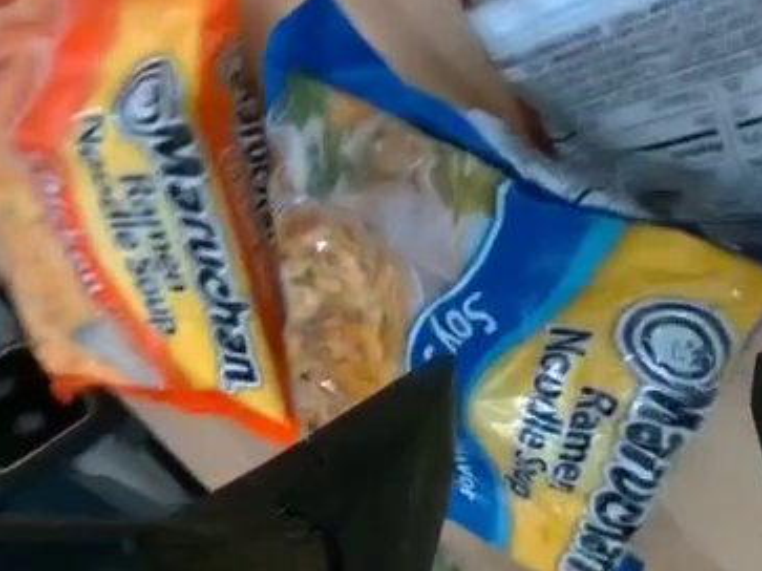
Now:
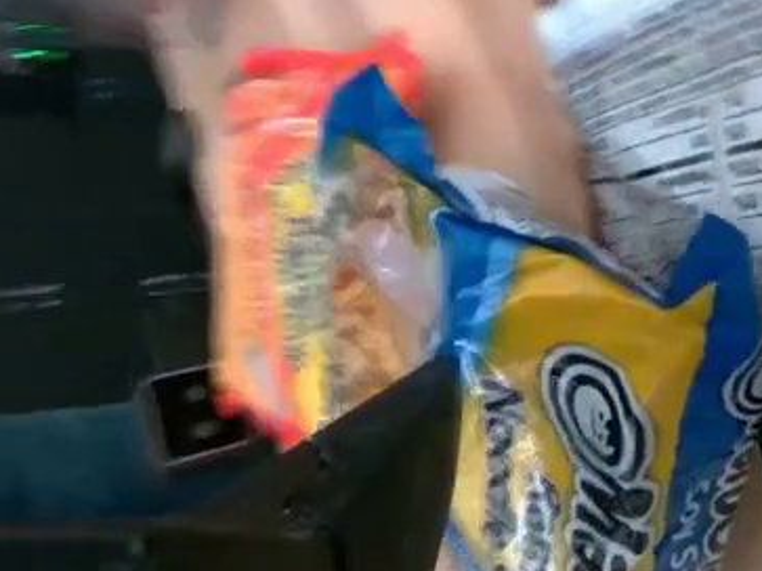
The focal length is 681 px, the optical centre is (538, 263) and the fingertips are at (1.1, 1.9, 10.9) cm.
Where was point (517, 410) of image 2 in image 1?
[580, 345]
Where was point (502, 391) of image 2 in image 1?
[570, 334]
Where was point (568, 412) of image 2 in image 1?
[641, 344]
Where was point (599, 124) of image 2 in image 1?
[588, 109]
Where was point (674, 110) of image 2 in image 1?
[671, 95]
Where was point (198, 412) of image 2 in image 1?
[12, 407]
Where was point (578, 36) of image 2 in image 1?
[539, 30]
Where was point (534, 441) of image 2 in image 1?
[595, 367]
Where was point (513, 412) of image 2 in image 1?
[575, 347]
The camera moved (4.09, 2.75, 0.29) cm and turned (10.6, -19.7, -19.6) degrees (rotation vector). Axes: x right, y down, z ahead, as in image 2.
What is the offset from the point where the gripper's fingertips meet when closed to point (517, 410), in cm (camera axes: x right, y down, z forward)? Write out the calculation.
Same point in image 1: (580, 345)
Lens distortion: small
With the camera's turn undone = (580, 345) rotated by (-10.6, 19.7, 19.6) degrees = (775, 542)
Shift in x = 775 - 517 = 258 px
Pixels from centre = 775 - 538 = 237 px
Depth = (focal length * move right - pixels from centre * move ahead) / shift = (681 * 4.09 - 237 * 0.29) / 258 = (2785.29 - 68.73) / 258 = 2716.56 / 258 = 10.5 cm
Right of the camera = (x - centre x) * depth / focal length = (517 - 538) * 10.5 / 681 = -0.3 cm
Down from the camera = (y - centre y) * depth / focal length = (410 - 263) * 10.5 / 681 = 2.3 cm
Offset = (right, down, depth) - fingertips = (-0.3, 2.3, 10.5) - (1.1, 1.9, 10.9) = (-1.4, 0.4, -0.4) cm
Between the fingers? yes
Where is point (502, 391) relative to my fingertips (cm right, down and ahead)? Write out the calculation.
Same point in image 1: (570, 334)
Lens distortion: small
With the camera's turn undone = (570, 334) rotated by (-10.6, 19.7, 19.6) degrees = (767, 525)
Shift in x = 767 - 502 = 265 px
Pixels from centre = 767 - 538 = 229 px
Depth = (focal length * move right - pixels from centre * move ahead) / shift = (681 * 4.09 - 229 * 0.29) / 265 = (2785.29 - 66.41) / 265 = 2718.88 / 265 = 10.3 cm
Right of the camera = (x - centre x) * depth / focal length = (502 - 538) * 10.3 / 681 = -0.5 cm
Down from the camera = (y - centre y) * depth / focal length = (391 - 263) * 10.3 / 681 = 1.9 cm
Offset = (right, down, depth) - fingertips = (-0.5, 1.9, 10.3) - (1.1, 1.9, 10.9) = (-1.6, 0.0, -0.6) cm
Between the fingers? yes
